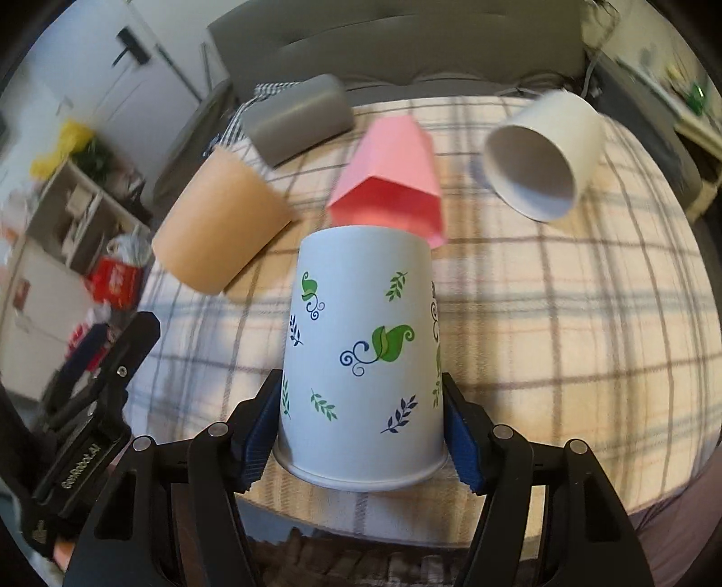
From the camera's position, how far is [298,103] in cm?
20.1

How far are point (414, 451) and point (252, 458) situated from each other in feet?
0.165

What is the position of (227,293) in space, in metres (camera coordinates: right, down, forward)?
(-0.108, -0.008, 0.207)

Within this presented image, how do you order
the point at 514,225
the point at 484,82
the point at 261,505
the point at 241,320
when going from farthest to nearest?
the point at 484,82 → the point at 241,320 → the point at 514,225 → the point at 261,505

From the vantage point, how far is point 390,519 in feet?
0.381

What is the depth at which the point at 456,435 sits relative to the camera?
82mm

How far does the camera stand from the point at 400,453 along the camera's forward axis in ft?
0.251

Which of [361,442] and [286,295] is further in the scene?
[286,295]

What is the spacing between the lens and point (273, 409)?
9.1cm

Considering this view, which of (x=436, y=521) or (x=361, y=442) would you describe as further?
(x=436, y=521)

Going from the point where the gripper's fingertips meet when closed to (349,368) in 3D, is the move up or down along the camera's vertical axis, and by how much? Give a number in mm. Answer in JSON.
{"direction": "up", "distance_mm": 17}

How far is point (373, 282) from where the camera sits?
0.085 meters

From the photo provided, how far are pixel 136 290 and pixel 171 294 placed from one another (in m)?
1.360

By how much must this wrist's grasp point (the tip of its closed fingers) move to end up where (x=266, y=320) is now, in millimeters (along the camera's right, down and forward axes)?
(-67, -24, 57)

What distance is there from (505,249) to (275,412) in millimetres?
158

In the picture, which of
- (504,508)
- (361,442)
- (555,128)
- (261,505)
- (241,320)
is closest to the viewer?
(504,508)

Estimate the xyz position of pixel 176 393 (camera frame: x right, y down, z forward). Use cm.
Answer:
(-15.4, 7.6, 18.6)

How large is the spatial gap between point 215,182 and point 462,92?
0.720 metres

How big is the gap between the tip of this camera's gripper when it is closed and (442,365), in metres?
0.046

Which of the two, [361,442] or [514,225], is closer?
[361,442]

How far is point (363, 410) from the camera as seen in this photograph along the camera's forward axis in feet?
0.255

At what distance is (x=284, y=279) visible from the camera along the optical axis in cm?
19.6

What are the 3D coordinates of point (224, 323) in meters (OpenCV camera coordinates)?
(-0.106, 0.016, 0.197)

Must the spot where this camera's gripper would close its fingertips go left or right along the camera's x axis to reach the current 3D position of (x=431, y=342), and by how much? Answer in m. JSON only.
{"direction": "right", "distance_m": 0.023}

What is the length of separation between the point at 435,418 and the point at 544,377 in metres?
0.083

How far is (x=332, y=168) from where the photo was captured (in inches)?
9.14

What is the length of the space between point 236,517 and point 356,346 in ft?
0.191
